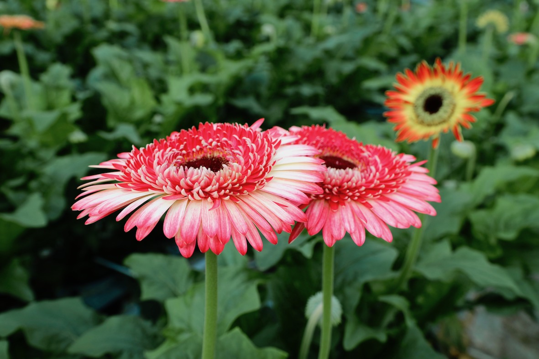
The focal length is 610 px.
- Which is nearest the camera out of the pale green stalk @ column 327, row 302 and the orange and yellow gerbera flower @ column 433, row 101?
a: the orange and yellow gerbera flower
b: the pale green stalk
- b: the pale green stalk
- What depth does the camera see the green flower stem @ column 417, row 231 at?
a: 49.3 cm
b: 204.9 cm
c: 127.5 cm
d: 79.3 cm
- a: 49.3 cm
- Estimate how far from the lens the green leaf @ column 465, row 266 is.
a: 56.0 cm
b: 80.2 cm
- a: 56.0 cm
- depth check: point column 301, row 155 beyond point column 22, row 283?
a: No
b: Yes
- a: No
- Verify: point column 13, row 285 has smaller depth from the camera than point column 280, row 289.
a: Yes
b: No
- b: No
